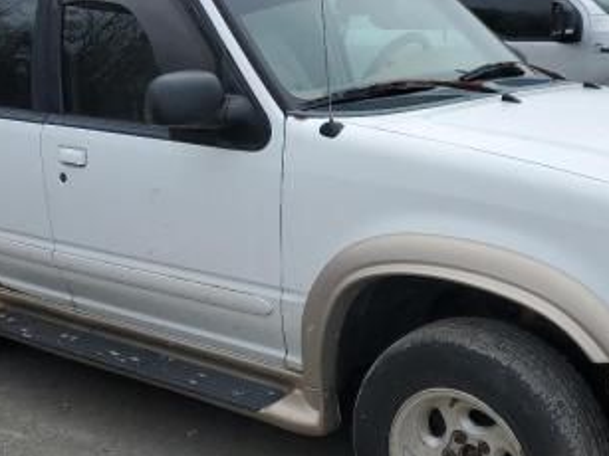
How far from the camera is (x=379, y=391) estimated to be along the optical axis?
10.2 ft

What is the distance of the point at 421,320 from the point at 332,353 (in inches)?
13.4

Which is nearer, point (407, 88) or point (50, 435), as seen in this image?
point (407, 88)

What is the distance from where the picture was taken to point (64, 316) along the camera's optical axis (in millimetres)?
4316

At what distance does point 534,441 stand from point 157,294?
5.17ft

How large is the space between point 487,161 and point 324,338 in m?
0.79

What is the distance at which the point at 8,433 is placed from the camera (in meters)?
4.31

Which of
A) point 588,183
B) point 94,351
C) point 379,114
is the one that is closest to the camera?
point 588,183

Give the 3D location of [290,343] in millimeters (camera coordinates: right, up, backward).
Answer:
(-46, -384, -3429)

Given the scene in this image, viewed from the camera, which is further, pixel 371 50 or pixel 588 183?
pixel 371 50

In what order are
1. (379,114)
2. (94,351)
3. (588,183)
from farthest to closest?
1. (94,351)
2. (379,114)
3. (588,183)

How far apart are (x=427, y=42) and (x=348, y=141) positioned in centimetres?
102

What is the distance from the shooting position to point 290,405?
344cm

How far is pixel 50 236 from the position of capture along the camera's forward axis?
13.6ft

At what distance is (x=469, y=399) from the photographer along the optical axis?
2918 mm

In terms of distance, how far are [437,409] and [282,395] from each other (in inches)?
24.4

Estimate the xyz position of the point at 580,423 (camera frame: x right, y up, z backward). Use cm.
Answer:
(74, -52, -275)

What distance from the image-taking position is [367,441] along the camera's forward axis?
3179mm

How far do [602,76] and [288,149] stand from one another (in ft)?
14.2

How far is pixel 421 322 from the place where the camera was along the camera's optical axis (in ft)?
11.3

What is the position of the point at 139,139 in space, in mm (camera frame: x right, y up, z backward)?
(-588, 315, -3741)

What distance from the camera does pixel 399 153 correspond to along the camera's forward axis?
3.05 metres
